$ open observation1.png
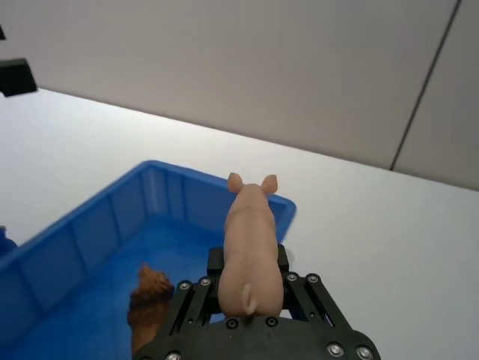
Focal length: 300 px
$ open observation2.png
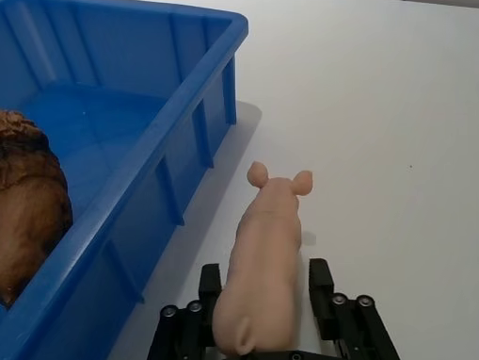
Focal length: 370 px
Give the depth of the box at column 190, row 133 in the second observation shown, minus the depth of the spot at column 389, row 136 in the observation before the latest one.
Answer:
-0.278 meters
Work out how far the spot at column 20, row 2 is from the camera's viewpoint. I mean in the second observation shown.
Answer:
approximately 0.266 meters
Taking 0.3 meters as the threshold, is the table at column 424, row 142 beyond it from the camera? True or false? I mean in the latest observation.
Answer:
false
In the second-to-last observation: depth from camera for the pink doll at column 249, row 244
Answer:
approximately 0.139 meters
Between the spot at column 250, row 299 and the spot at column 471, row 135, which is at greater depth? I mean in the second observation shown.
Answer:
the spot at column 471, row 135
